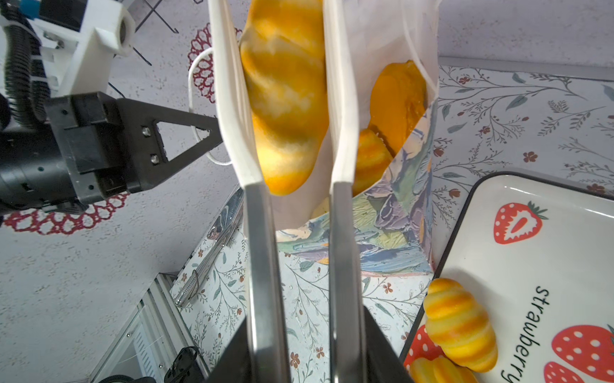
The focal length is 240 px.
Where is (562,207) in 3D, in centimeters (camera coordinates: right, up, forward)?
(32.3, -1.9, 29.7)

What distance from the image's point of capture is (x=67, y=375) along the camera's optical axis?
0.572 m

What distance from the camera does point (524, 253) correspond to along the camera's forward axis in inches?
11.76

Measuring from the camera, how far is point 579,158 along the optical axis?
310 mm

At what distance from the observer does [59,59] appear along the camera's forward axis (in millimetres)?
173

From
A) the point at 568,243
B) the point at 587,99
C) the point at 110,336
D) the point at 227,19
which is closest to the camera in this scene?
the point at 227,19

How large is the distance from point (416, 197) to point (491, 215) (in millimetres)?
231

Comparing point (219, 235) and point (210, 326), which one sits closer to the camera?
point (210, 326)

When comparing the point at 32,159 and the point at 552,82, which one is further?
the point at 552,82

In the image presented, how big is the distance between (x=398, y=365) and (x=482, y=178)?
1.172 feet

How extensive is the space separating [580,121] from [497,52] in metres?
0.181

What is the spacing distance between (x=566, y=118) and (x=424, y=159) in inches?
13.45

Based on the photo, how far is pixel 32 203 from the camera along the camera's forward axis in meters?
0.172

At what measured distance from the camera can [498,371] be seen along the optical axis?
27.3cm

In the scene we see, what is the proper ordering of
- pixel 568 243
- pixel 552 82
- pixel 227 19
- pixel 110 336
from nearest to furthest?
1. pixel 227 19
2. pixel 568 243
3. pixel 552 82
4. pixel 110 336

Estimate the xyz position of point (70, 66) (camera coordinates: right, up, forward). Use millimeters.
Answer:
(-165, 82, 165)

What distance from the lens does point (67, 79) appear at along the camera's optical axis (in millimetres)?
166

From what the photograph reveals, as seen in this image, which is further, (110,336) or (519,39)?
(110,336)

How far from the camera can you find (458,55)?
1.536 feet

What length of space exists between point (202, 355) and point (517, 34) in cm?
78.6

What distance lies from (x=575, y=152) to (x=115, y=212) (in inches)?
31.42

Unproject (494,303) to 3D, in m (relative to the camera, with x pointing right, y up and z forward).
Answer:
(0.231, -0.130, 0.295)

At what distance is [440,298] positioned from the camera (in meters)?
0.286
